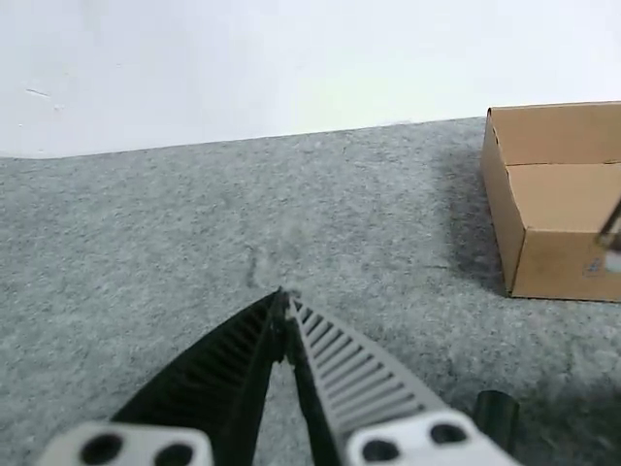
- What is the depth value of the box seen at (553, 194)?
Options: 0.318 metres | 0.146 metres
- 0.318 metres
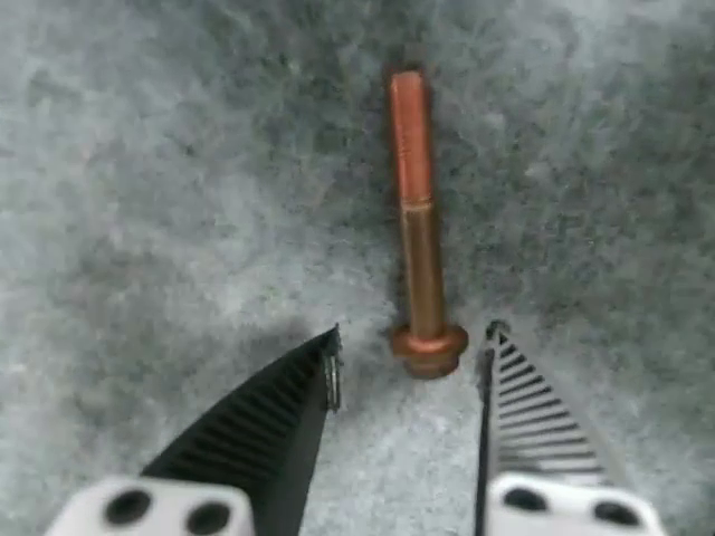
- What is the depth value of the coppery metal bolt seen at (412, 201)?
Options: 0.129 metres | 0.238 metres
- 0.129 metres
